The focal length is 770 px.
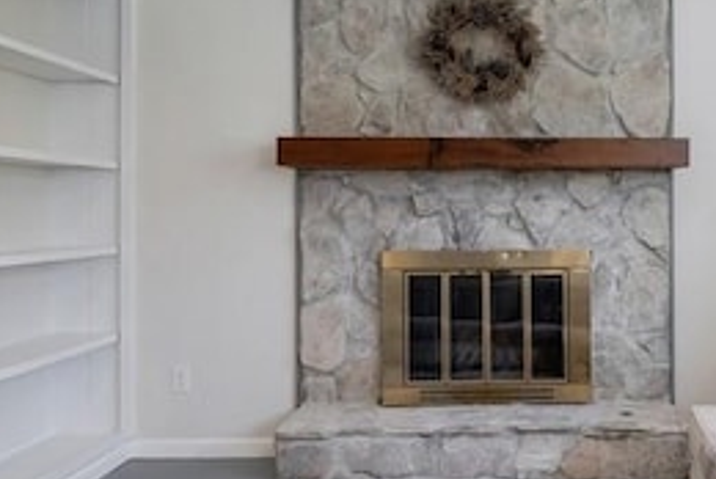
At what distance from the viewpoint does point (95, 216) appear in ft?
12.5

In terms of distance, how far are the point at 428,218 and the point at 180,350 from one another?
1.31m

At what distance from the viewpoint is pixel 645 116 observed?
3403 millimetres

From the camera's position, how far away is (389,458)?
3218mm

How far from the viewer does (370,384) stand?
3.64 meters

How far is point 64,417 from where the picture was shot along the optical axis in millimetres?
3801

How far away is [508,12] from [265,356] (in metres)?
1.96

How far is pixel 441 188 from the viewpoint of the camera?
3.59m

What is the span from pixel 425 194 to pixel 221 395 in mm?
1333

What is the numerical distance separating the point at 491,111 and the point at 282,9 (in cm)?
109

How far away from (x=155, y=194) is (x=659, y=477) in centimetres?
260

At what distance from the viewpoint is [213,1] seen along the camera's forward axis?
379 cm

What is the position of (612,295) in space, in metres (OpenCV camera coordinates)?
(1.21, 0.27, 3.45)

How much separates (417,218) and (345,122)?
1.83 feet

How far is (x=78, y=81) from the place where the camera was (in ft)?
12.3

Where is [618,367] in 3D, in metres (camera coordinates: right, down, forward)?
(1.23, 0.60, 3.45)

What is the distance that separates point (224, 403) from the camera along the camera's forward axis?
380 centimetres

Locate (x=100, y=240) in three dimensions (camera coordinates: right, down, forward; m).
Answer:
(-1.11, 0.00, 3.79)
